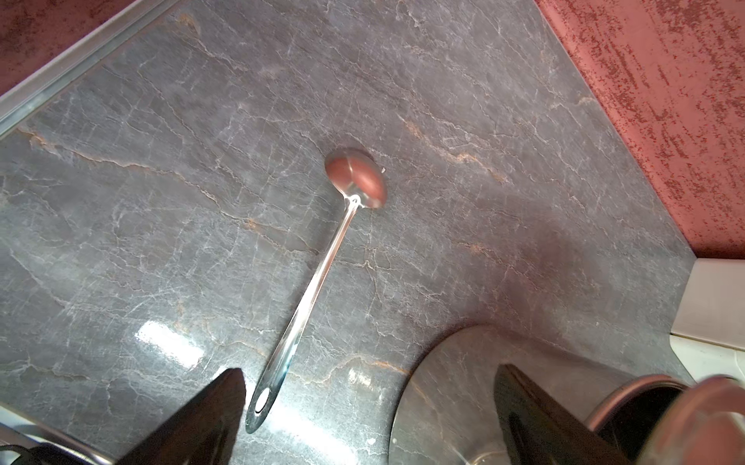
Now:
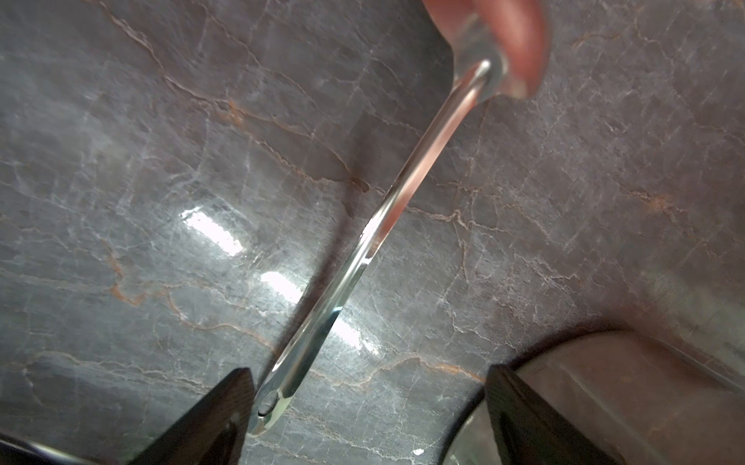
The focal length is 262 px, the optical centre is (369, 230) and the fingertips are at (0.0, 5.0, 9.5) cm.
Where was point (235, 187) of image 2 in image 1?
[249, 258]
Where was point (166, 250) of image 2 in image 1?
[209, 296]
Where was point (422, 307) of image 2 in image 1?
[357, 320]
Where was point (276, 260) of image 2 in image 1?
[269, 297]
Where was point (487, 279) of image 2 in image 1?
[392, 299]
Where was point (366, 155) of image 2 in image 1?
[315, 237]
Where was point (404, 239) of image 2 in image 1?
[340, 279]
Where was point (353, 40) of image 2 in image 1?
[306, 189]
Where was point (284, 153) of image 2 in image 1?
[274, 239]
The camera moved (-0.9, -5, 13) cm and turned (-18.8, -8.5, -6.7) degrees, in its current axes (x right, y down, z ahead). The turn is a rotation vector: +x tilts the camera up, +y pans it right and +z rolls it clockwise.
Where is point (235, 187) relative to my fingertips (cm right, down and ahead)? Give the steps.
Match in image 1: (249, 258)
Lens distortion: small
Without the rotation = (249, 258) rotated by (18.8, 8.5, 6.7) degrees = (294, 160)
Shift in x = 294 - 235 = 59 px
Pixels from centre = 294 - 369 = -75 px
Depth = (focal length * move right - pixels from centre * move ahead) / shift = (262 * (-0.9) - (-75) * 13) / 59 = (-235.8 - (-975)) / 59 = 739.2 / 59 = 12.5 cm
Right of the camera ~ -6.4 cm
Down from the camera ~ -1.9 cm
Offset = (right, down, depth) - fingertips = (-6.4, -1.9, 12.5) - (0.0, 5.0, 9.5) = (-6.4, -6.9, 3.0) cm
Is that point where the fingertips would close? no
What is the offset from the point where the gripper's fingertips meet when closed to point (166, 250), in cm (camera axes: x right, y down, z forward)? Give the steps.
Match in image 1: (209, 296)
Lens distortion: small
Without the rotation = (209, 296) rotated by (18.8, 8.5, 6.7) degrees = (259, 192)
Shift in x = 259 - 166 = 93 px
Pixels from centre = 259 - 369 = -110 px
Depth = (focal length * move right - pixels from centre * move ahead) / shift = (262 * (-0.9) - (-110) * 13) / 93 = (-235.8 - (-1430)) / 93 = 1194.2 / 93 = 12.8 cm
Right of the camera = (x - centre x) * depth / focal length = (166 - 369) * 12.8 / 262 = -9.9 cm
Down from the camera = (y - centre y) * depth / focal length = (250 - 230) * 12.8 / 262 = 1.0 cm
Offset = (right, down, depth) - fingertips = (-9.9, 1.0, 12.8) - (0.0, 5.0, 9.5) = (-9.9, -4.0, 3.3) cm
Is that point where the fingertips would close? no
